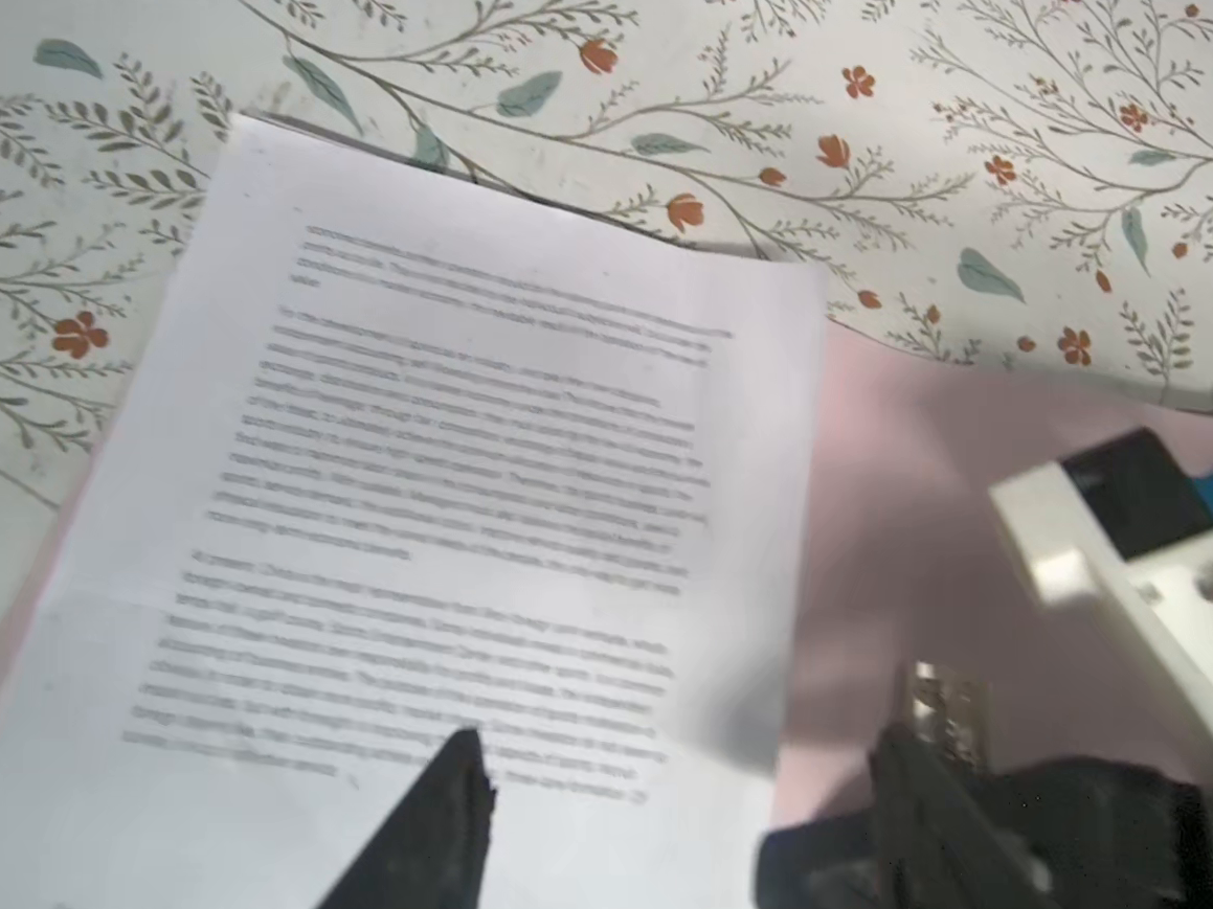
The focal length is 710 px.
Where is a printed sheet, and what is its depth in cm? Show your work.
Position in the image: (433, 497)
Opposite edges: (45, 556), (790, 671)
Size in pixels = sqrt((790 - 45)^2 + (671 - 556)^2) = 754 px
Physical size: about 22.0 cm
Distance from the camera = focal length * physical size / size in pixels = 710 * 22.0 / 754 = 20.7 cm
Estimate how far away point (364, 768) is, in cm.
19.7
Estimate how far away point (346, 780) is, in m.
0.195
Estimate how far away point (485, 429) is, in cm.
23.4
